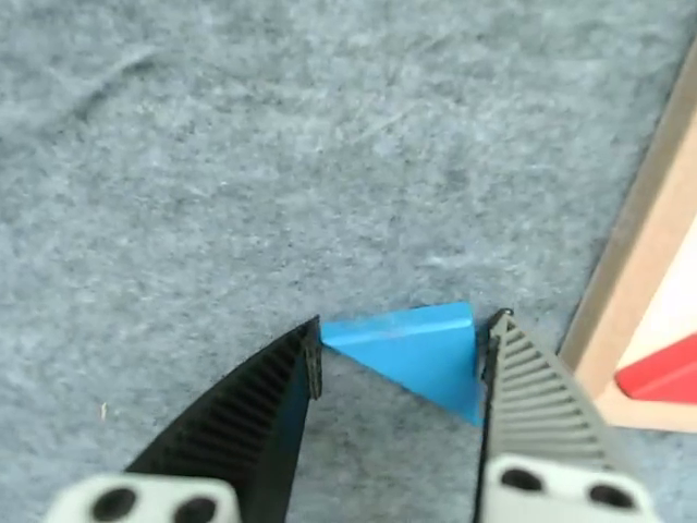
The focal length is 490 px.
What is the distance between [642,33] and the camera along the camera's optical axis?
8.8 centimetres

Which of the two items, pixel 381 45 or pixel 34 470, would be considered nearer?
pixel 381 45

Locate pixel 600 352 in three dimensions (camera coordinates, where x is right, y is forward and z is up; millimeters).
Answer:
(58, 113, -21)

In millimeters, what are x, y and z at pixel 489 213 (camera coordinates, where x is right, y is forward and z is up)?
(30, 104, 10)

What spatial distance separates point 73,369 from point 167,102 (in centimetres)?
7.4

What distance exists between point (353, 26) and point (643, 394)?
4.14 inches

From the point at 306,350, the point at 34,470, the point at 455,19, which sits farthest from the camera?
the point at 34,470

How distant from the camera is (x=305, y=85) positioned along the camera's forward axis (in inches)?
3.63

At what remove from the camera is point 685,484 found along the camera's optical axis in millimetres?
147

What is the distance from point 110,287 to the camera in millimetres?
113

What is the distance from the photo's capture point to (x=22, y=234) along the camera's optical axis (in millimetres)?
106

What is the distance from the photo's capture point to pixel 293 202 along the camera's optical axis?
0.103 meters

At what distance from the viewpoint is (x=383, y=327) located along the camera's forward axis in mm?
114

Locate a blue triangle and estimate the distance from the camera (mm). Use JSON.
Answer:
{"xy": [420, 361], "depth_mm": 115}

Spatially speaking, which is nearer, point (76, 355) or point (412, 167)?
point (412, 167)

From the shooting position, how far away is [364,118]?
9.5 cm

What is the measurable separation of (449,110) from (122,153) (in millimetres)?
65

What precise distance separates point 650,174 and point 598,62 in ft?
0.082
